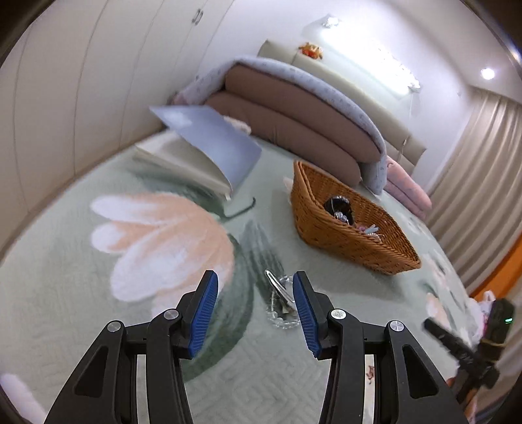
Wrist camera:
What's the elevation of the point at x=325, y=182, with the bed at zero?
It's 5.0 cm up.
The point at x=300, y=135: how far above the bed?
Its height is 7.0 cm.
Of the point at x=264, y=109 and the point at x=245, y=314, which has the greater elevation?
It's the point at x=264, y=109.
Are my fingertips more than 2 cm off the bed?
yes
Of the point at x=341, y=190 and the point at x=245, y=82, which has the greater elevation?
The point at x=245, y=82 is higher.
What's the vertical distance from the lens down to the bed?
It's 15.6 cm up.
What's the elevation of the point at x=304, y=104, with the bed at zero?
It's 16.9 cm up.
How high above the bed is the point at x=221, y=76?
It's 14.7 cm up.
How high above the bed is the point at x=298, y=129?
Its height is 8.5 cm.
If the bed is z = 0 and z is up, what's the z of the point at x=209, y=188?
Its height is 0.0 cm.
